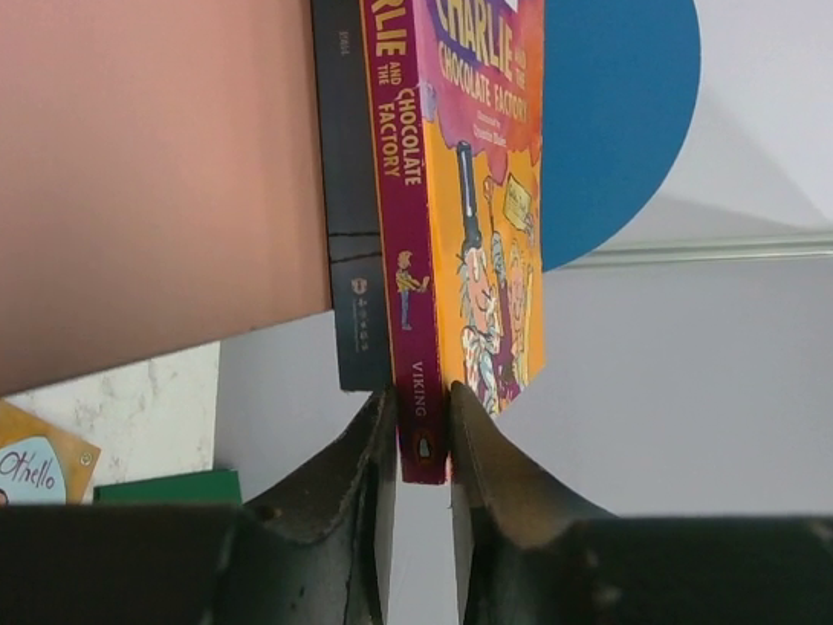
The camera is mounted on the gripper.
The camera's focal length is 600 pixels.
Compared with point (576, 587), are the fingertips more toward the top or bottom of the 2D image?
Top
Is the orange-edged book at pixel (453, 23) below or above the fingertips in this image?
Above
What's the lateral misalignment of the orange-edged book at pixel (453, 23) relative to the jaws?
Right 0.8 cm
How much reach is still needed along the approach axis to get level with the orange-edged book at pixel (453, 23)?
About 7.6 cm
